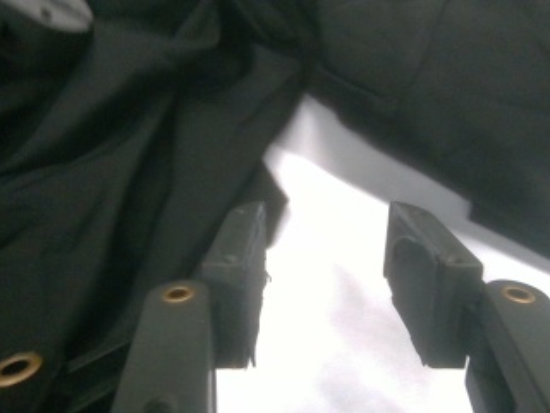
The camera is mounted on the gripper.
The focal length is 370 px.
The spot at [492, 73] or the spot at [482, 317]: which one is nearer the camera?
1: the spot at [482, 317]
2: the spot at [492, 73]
1: the spot at [482, 317]
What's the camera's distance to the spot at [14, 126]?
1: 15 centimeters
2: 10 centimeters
1: 15 centimeters
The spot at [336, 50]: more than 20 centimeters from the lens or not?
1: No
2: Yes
1: No
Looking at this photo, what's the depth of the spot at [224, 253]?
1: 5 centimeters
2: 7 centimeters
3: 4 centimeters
2: 7 centimeters
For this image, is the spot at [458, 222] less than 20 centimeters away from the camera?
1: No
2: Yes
2: Yes
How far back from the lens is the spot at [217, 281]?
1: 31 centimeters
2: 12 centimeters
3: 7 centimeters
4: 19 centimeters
3: 7 centimeters
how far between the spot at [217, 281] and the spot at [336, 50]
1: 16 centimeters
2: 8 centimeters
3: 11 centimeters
3: 11 centimeters
